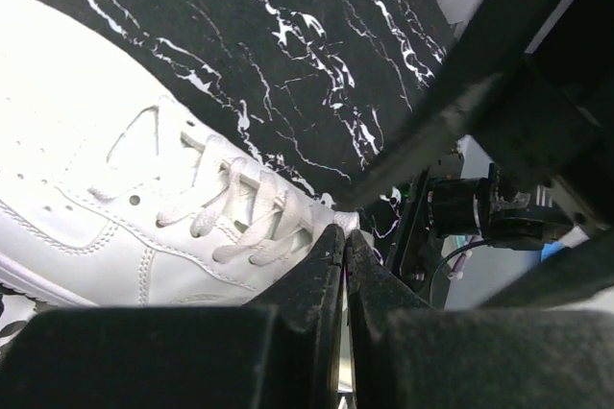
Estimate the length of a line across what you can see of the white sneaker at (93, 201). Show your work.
Real size ≈ 10.4 cm
Edges: (37, 297), (162, 84)
Size in the image = √((162 - 37)² + (297 - 84)²) = 247 px
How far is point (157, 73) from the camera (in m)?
0.239
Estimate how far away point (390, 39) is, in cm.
43.7
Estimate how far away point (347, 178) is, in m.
0.367
